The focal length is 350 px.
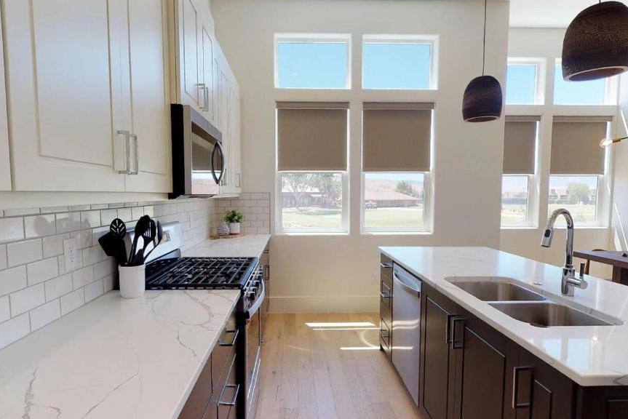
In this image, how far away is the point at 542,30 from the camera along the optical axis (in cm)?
463

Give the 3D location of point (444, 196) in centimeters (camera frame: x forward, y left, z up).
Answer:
(398, -147, 15)

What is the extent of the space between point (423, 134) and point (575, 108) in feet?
7.78

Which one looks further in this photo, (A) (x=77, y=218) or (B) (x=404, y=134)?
(B) (x=404, y=134)

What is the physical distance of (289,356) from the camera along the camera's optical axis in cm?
286

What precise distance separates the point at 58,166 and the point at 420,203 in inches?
149

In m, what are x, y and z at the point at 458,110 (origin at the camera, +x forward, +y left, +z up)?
(3.93, -1.59, 1.08)

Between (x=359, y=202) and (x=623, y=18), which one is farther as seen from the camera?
(x=359, y=202)

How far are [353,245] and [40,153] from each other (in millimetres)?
3406

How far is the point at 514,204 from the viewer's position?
4721 mm

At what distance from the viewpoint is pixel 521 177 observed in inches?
185

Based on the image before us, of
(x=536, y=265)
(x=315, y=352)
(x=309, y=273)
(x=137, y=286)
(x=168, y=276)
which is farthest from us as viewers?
(x=309, y=273)

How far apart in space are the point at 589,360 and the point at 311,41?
379 cm

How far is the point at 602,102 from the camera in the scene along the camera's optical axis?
4955 millimetres

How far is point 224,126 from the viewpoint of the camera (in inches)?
106

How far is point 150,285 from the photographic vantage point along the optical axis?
1.61 meters

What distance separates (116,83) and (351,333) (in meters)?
2.97

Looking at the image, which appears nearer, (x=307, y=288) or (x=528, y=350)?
(x=528, y=350)

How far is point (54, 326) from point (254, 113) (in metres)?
2.99

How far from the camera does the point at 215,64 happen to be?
2.27 metres

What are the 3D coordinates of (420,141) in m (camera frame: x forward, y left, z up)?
(3.96, -1.18, 0.76)

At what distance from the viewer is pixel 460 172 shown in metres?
3.97

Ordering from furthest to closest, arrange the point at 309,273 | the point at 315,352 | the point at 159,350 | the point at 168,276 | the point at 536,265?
the point at 309,273 > the point at 315,352 > the point at 536,265 > the point at 168,276 > the point at 159,350
